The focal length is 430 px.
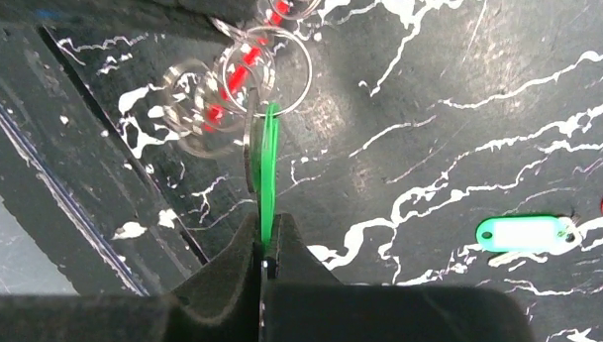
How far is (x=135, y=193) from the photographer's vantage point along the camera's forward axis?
300 millimetres

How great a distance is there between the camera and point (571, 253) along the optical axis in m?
0.26

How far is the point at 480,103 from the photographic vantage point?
0.763 feet

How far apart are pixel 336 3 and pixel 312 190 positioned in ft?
0.37

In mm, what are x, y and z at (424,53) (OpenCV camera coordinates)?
(64, -62, 227)

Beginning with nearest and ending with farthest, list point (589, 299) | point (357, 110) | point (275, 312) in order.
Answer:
point (275, 312), point (357, 110), point (589, 299)

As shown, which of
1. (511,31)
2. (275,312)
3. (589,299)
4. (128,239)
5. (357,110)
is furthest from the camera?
(128,239)

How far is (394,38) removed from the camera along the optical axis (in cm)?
22.6

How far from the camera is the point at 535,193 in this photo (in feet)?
0.82

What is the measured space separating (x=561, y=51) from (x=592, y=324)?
18.2cm

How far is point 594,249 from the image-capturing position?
0.843 ft

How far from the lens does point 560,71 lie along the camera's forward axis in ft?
0.72

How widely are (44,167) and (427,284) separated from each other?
280mm

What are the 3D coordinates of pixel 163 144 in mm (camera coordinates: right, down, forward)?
(-89, -17, 276)

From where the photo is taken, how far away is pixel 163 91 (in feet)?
0.85

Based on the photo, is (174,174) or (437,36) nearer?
(437,36)

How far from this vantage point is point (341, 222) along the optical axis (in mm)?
279

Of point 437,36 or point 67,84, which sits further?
point 67,84

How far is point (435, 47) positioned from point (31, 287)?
0.37m

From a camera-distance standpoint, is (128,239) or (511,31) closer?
(511,31)

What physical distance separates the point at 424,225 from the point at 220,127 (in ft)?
0.46

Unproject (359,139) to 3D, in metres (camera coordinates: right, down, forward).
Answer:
(0.034, -0.019, 0.253)

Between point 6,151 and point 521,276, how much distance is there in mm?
360
